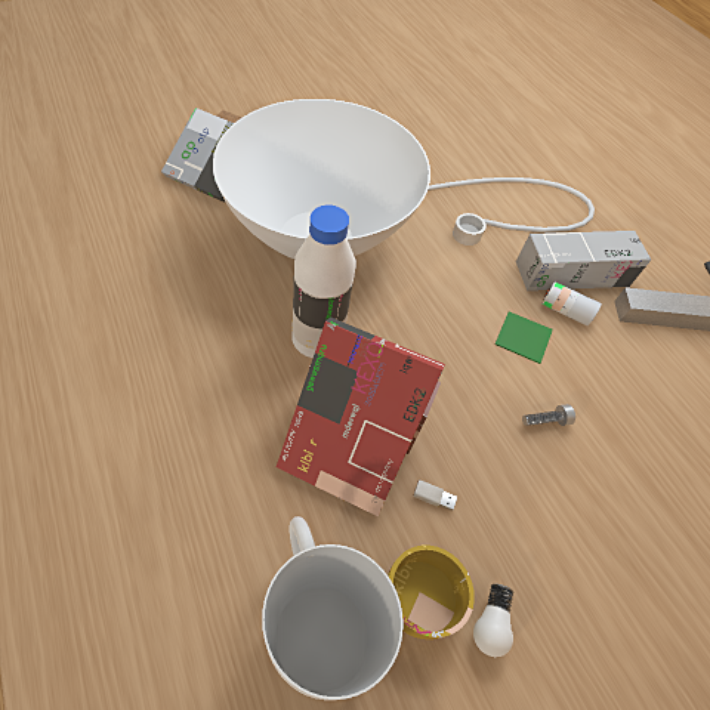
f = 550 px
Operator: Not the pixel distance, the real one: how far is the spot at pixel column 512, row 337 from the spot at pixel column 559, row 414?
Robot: 9 cm
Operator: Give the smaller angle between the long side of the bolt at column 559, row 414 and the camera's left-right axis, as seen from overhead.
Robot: 12 deg
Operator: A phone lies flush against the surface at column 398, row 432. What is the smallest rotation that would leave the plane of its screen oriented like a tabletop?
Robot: 53 deg
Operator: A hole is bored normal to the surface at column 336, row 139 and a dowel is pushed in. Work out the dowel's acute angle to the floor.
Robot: 30 deg
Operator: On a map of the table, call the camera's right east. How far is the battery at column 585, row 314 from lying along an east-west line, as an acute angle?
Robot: 31 deg
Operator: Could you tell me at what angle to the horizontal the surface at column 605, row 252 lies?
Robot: 0 deg
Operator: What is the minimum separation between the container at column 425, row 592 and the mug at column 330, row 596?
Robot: 1 cm
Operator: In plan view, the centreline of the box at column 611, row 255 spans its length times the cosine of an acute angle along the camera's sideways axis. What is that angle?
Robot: 8 deg
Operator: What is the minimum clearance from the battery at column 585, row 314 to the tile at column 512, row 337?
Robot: 2 cm
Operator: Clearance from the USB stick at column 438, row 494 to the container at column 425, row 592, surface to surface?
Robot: 5 cm
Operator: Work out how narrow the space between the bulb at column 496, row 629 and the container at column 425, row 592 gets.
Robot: 1 cm
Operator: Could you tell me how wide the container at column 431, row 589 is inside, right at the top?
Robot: 5 cm
